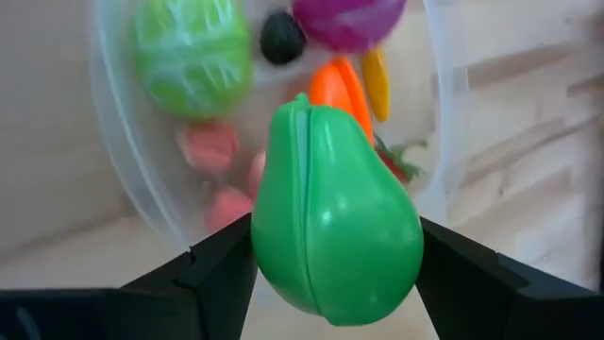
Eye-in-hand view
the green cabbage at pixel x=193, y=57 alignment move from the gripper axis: 0.051 metres left and 0.057 metres up
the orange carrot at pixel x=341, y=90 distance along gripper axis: 0.070 metres
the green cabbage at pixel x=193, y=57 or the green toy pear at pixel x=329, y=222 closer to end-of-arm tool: the green toy pear
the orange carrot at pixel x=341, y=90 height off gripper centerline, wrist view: 0.041 metres up
